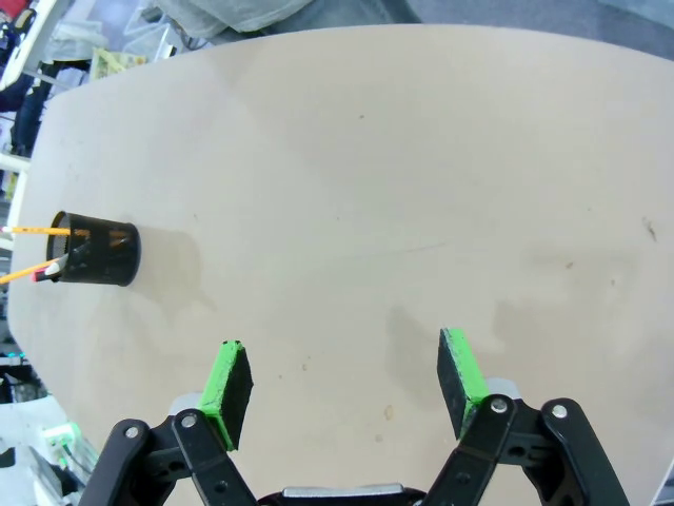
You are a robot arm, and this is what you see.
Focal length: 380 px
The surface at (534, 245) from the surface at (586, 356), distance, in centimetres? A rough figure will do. 8 cm
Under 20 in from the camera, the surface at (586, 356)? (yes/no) yes
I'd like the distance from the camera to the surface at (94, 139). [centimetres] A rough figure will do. 51 cm
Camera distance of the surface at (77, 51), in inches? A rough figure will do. 76 in
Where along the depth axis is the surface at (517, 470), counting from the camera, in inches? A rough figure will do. 8 in
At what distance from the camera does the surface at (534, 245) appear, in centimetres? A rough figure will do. 23 cm
